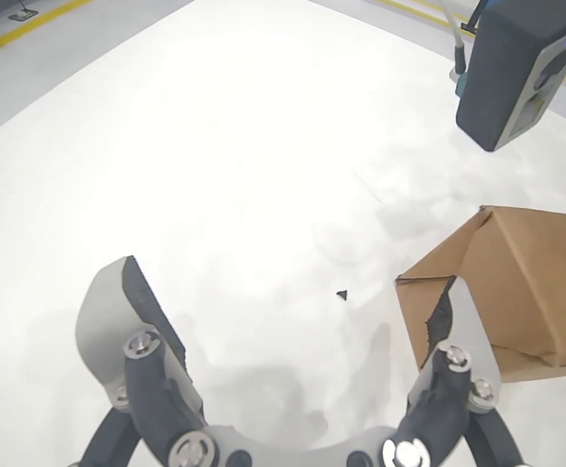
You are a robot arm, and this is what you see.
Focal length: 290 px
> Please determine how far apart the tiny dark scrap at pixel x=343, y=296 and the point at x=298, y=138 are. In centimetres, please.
15 centimetres.
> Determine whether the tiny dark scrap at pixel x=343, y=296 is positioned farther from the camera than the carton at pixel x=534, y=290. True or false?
True.
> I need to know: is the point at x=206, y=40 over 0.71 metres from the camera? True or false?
False.
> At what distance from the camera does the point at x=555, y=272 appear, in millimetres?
109 millimetres.
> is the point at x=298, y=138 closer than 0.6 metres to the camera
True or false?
True.
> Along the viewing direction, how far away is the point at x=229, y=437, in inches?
2 inches.
